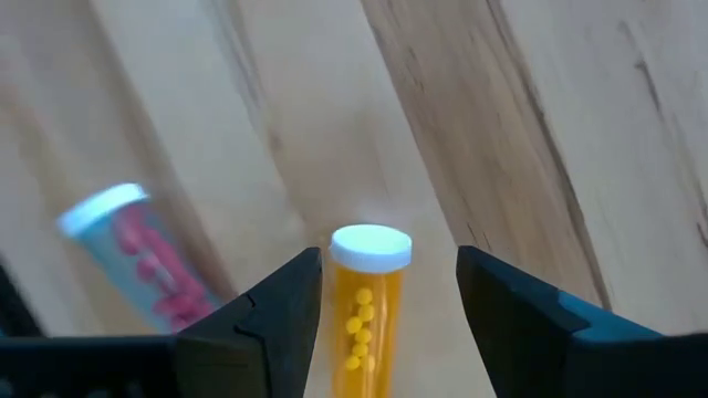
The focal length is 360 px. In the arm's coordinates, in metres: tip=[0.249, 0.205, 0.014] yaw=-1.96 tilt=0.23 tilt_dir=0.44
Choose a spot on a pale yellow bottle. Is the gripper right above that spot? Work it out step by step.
Pale yellow bottle: pixel (372, 248)
Going straight down, the gripper lands at: (399, 244)
Gap right in the image: about -0.009 m
Gap up in the image: about -0.001 m
Image right, in the arm's axes = (cos(yaw), sin(yaw)) = (cos(-1.96), sin(-1.96)) = (-0.379, -0.925)
Image up, in the arm's axes = (-sin(yaw), cos(yaw)) = (0.925, -0.379)
Move = gap right * image right + gap up * image up = -0.009 * (-0.379, -0.925) + (-0.001) * (0.925, -0.379) = (0.002, 0.009) m
Target = tip + move = (0.249, 0.205) + (0.002, 0.009) = (0.251, 0.214) m
Distance to move = sqrt(0.002^2 + 0.009^2) = 0.009 m
Lined up (within 0.02 m)? 0.009 < 0.02, so yes
